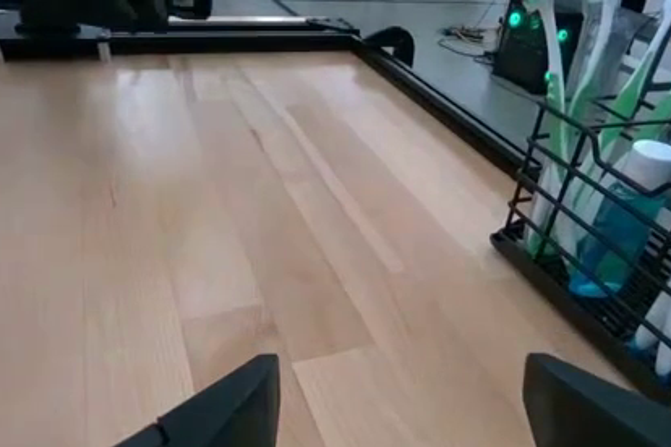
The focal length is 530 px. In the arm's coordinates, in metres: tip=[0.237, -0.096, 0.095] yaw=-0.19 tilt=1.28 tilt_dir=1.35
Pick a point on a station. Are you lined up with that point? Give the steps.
Station: at (670, 211)
Spot straight below the gripper: below the image
Error right in the image ≈ 0.151 m
Error up in the image ≈ 0.158 m
Image right, in the arm's axes = (cos(yaw), sin(yaw)) = (cos(-0.19), sin(-0.19)) = (0.982, -0.189)
Image up, in the arm's axes = (-sin(yaw), cos(yaw)) = (0.189, 0.982)
Move = error right × image right + error up × image up = 0.151 × (0.982, -0.189) + 0.158 × (0.189, 0.982) = (0.178, 0.127) m
Target = tip + move = (0.237, -0.096) + (0.178, 0.127) = (0.415, 0.031) m
Distance to move = √(0.178² + 0.127²) = 0.219 m
Lined up (within 0.02 m)? 0.219 ≥ 0.02, so no
